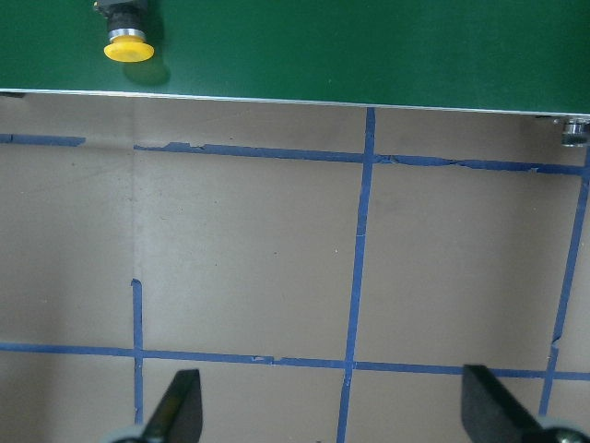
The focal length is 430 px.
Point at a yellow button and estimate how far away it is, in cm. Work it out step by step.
Location: (127, 48)
Edge pixels: (104, 48), (153, 48)
Size in pixels = 153 - 104 = 49 px
Real size ~ 3.8 cm
Distance = focal length * real size / size in pixels = 430 * 3.8 / 49 = 33.3 cm
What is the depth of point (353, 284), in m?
0.48
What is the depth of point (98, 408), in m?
0.51
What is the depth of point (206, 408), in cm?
51.0
